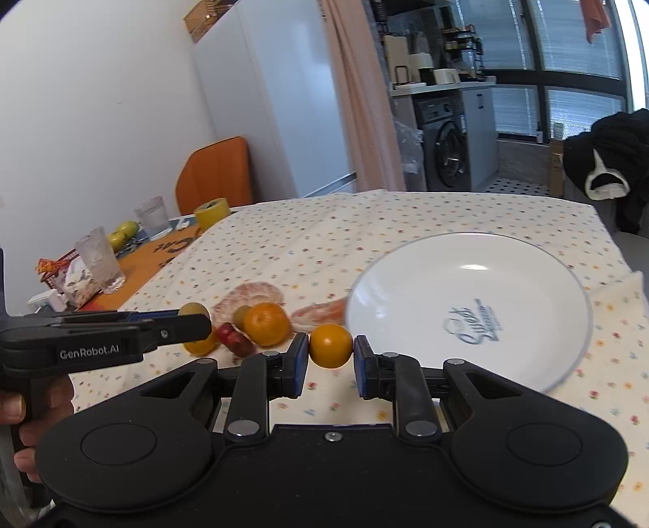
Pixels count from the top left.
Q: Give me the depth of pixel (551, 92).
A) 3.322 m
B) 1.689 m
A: B)
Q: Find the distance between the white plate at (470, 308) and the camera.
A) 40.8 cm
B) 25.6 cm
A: B)
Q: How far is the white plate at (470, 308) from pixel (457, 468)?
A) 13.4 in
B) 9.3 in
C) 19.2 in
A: B)
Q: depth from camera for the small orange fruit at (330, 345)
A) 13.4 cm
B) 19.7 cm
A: A)
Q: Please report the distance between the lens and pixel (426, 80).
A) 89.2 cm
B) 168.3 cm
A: B)
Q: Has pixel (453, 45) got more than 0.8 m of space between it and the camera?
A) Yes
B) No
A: A)
